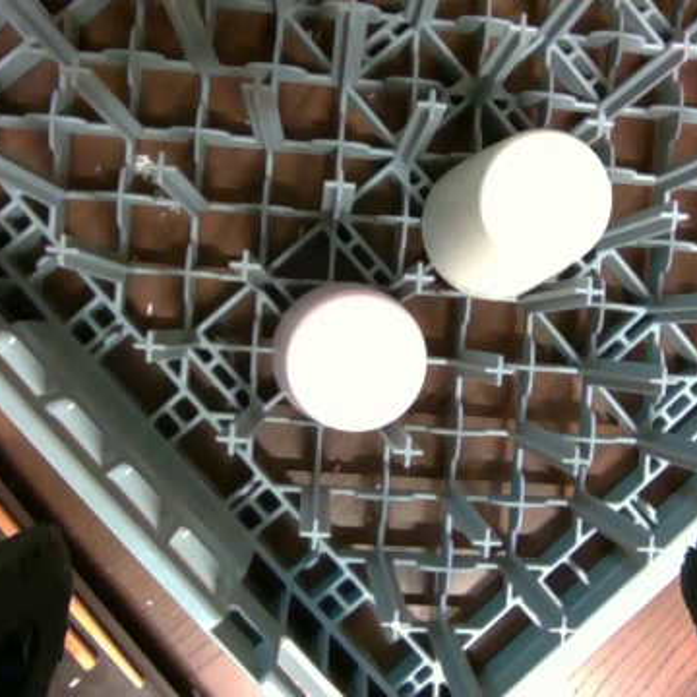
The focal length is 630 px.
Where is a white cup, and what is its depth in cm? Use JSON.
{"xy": [517, 206], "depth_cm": 25.8}
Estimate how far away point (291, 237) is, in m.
0.35
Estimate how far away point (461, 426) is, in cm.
35.2
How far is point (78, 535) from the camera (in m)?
0.35
